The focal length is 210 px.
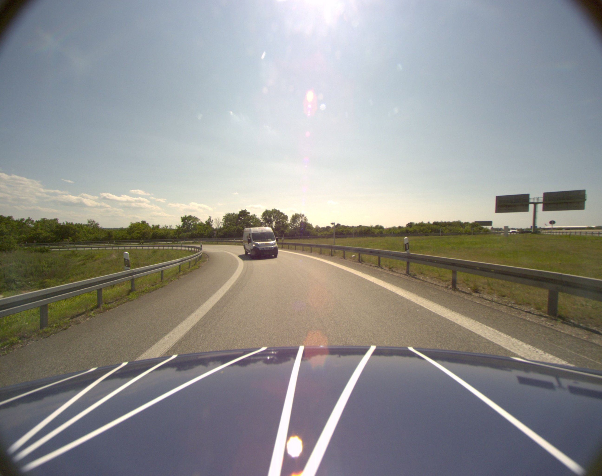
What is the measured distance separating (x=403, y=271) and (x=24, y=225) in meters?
122

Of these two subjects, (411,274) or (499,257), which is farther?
(499,257)

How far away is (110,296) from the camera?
7391mm

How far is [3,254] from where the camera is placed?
3596 centimetres

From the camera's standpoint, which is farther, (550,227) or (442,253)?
(550,227)

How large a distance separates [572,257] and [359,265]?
10.4 m

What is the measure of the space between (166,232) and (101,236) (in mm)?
22843

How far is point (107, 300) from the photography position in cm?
667

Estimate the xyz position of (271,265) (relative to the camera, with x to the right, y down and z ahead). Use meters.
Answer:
(-1.85, 1.50, 12.80)

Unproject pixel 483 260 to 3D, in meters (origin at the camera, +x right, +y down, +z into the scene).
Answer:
(9.27, 1.03, 10.80)

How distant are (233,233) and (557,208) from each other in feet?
263

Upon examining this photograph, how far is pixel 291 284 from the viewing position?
7.41 m

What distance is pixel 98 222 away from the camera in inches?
3062

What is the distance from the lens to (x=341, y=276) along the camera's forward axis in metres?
8.39

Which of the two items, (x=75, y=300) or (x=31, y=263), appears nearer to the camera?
(x=75, y=300)

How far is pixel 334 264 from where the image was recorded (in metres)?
11.3

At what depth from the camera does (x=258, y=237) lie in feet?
57.7

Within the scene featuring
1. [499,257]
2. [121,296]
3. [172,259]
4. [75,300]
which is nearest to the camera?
[75,300]

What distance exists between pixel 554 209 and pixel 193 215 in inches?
4008

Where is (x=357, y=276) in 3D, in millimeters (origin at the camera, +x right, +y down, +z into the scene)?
(2096, 1375, 8066)

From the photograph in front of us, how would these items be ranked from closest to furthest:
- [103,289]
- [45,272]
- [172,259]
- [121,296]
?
[103,289] → [121,296] → [172,259] → [45,272]

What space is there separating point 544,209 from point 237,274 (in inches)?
2776

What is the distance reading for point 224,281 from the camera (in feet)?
28.7
